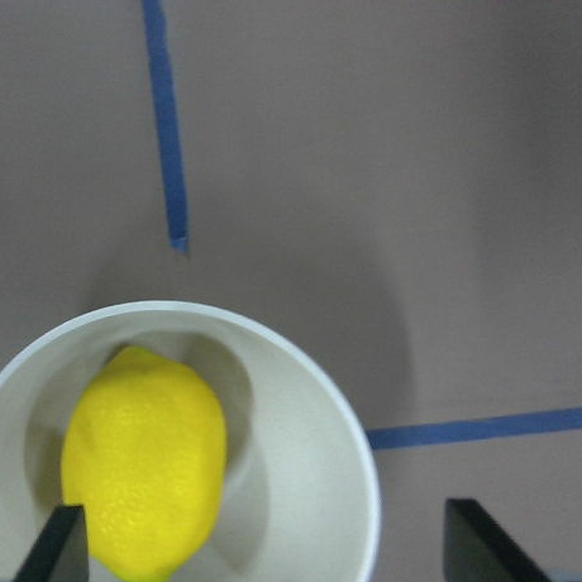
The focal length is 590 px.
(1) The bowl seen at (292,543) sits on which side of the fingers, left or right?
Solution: right
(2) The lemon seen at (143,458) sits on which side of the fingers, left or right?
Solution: left
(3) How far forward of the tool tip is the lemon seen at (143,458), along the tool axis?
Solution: 0.059 meters
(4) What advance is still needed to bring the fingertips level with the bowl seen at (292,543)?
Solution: 0.083 meters
